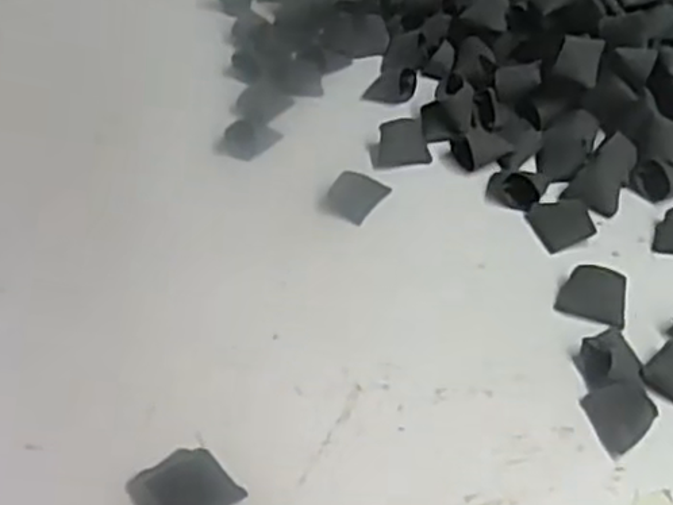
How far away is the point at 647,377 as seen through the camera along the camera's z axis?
53.5 centimetres

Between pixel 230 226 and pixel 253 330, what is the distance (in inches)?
3.87

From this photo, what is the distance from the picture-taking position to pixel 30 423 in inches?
20.97

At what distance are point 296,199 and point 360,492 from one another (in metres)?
0.246

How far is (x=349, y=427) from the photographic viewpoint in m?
0.526

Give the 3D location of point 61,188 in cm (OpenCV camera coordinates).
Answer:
(-21.7, -5.1, 67.8)

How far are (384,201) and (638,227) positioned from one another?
7.52 inches

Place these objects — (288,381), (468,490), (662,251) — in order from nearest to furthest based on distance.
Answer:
(468,490), (288,381), (662,251)

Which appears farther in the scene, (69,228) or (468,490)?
(69,228)

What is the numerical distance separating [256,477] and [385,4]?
0.503 metres

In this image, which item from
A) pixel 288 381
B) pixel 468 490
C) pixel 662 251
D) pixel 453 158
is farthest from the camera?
pixel 453 158

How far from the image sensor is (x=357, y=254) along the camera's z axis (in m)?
0.631

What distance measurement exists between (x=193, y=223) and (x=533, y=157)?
0.274m

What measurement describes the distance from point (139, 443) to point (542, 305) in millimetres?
284

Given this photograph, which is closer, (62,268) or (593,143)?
(62,268)

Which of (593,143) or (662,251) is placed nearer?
(662,251)

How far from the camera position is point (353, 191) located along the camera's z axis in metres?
0.660

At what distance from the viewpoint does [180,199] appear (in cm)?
66.2

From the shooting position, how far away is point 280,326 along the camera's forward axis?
0.580 metres

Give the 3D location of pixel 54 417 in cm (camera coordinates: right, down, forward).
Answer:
(-17.5, 10.3, 53.5)

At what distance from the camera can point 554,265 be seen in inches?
24.34

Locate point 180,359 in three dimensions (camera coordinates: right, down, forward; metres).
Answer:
(-0.102, 0.070, 0.560)

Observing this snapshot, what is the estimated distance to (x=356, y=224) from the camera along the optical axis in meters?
0.647
